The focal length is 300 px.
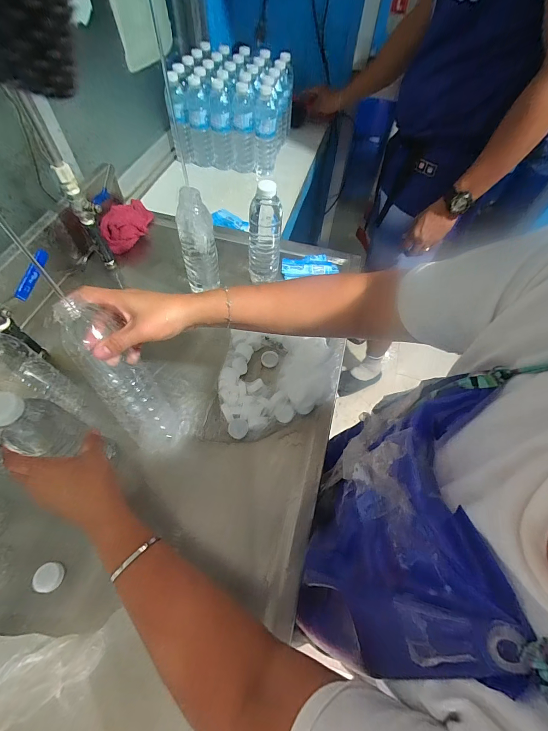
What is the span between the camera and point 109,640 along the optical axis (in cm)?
31.7

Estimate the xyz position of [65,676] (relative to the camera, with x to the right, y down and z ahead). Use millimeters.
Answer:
(-187, 280, 274)

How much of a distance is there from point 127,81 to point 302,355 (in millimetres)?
821

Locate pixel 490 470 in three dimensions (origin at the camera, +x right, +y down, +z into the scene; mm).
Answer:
(129, 63, 182)

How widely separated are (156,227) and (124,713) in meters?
0.82

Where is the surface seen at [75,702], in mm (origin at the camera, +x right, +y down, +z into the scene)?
(-188, 319, 289)

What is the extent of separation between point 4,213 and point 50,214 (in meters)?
0.10

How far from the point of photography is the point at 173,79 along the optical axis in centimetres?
82.5

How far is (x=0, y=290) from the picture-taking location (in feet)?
1.69

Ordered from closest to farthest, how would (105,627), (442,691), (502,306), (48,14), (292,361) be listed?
1. (442,691)
2. (502,306)
3. (105,627)
4. (292,361)
5. (48,14)

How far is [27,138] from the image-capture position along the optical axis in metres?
0.57

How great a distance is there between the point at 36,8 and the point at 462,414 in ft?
3.44

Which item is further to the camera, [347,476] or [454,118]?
[454,118]

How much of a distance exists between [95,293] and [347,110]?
4.140 ft

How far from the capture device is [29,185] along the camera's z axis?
0.62 m

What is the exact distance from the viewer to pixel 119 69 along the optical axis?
0.72 meters

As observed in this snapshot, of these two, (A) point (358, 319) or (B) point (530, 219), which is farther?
(B) point (530, 219)

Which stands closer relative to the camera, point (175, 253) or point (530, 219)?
point (175, 253)

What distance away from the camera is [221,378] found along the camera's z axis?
0.52 meters

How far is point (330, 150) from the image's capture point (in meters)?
1.29

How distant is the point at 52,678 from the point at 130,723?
89 mm

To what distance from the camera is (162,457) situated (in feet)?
1.57

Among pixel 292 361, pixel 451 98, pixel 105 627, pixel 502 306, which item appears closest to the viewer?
pixel 502 306
